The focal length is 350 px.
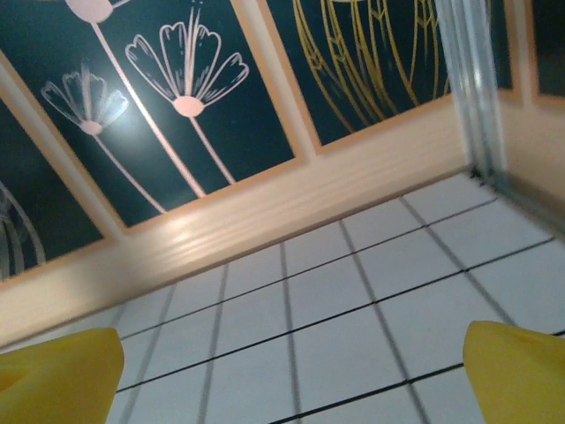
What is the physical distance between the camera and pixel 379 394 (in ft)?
0.96

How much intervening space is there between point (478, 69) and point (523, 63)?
0.217 feet

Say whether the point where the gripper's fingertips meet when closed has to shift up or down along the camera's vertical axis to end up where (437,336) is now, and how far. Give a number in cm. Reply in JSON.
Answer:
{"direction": "down", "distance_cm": 7.7}

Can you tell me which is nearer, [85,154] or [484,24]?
[484,24]

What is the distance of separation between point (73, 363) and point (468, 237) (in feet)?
1.40

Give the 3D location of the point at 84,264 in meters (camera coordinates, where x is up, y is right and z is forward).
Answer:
(-0.086, -0.348, 0.608)

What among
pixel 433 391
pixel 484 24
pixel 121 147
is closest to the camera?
pixel 433 391

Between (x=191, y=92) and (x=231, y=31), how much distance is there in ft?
0.33

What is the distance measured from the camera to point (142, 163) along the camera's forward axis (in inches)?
21.30

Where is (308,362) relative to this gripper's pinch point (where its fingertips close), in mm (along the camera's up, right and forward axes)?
(-113, 24, 257)

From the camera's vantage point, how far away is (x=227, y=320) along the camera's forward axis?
45.7 cm

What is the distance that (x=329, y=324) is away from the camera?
38.2 cm

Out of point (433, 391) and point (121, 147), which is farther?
point (121, 147)

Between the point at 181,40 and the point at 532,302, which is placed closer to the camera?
the point at 532,302

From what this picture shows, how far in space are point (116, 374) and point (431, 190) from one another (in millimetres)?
518

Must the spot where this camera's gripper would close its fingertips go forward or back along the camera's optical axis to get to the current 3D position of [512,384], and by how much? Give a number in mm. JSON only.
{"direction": "back", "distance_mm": 19}

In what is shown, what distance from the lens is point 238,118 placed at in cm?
52.0

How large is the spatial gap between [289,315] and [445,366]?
18.1 cm

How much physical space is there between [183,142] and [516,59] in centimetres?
45.9

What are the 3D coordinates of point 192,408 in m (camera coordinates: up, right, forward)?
(-0.199, -0.092, 0.357)

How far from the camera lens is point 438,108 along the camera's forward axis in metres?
0.53

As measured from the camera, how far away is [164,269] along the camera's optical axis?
61.8 centimetres

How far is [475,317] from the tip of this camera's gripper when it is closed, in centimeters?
29.2

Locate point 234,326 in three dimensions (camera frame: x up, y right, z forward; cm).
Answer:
(-14.0, -6.1, 44.1)

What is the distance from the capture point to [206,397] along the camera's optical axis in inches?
14.29

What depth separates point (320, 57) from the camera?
49.0 cm

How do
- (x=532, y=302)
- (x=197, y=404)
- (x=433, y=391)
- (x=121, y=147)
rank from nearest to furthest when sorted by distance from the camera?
1. (x=433, y=391)
2. (x=532, y=302)
3. (x=197, y=404)
4. (x=121, y=147)
